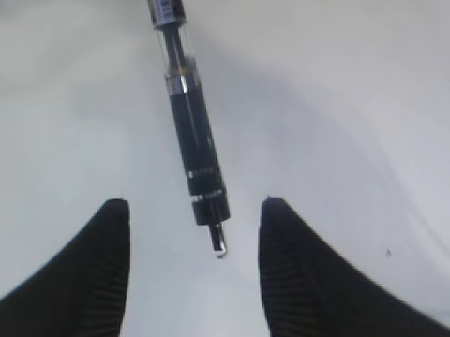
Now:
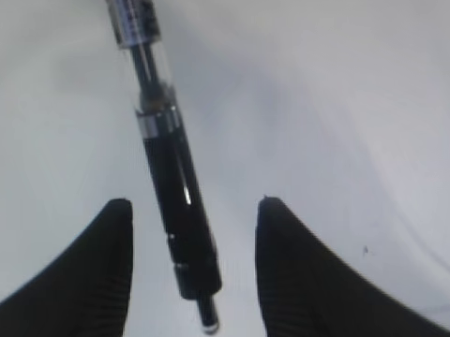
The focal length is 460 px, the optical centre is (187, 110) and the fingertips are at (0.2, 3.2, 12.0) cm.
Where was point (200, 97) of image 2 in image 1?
[223, 106]
